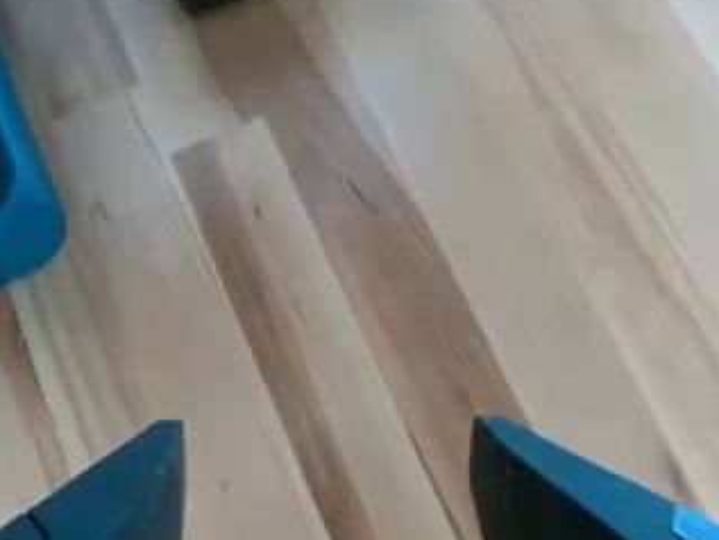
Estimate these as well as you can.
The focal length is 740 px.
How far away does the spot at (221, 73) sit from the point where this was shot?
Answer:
33.1 centimetres
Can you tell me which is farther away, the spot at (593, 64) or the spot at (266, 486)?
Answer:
the spot at (593, 64)
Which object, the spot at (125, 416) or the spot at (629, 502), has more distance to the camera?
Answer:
the spot at (125, 416)
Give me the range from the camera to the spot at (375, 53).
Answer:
33.4 centimetres
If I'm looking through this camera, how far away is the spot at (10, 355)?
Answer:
29.4 centimetres
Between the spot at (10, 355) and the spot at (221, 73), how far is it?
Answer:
15.4 centimetres
